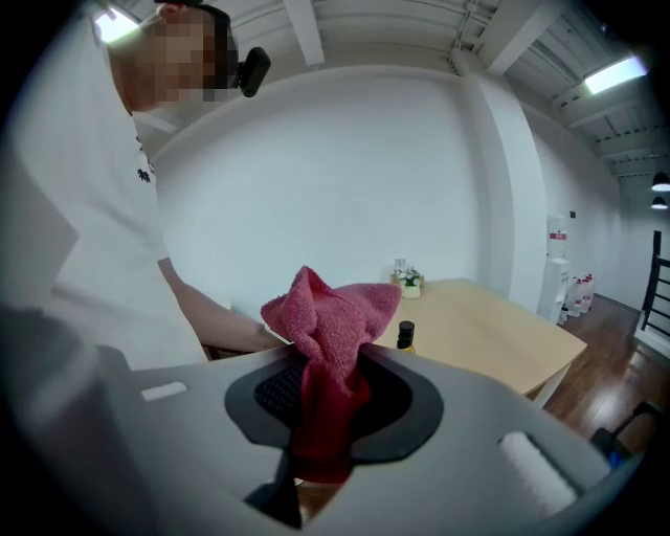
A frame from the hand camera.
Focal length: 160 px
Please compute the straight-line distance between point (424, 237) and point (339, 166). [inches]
It comes to 32.3in.
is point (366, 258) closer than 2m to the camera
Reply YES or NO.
YES
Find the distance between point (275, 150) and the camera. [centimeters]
That's 106.8cm.
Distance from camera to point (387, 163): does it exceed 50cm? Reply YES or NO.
YES
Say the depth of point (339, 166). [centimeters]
That's 106.0cm.
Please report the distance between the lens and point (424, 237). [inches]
Its depth is about 43.2in.
